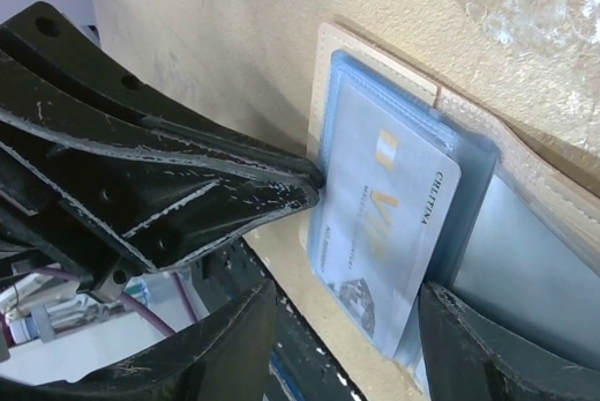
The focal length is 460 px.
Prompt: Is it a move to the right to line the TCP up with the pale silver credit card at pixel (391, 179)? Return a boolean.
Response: true

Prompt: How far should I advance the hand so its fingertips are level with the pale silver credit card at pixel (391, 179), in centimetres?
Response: 2.1cm

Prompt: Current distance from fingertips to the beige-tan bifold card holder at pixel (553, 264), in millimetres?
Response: 65mm

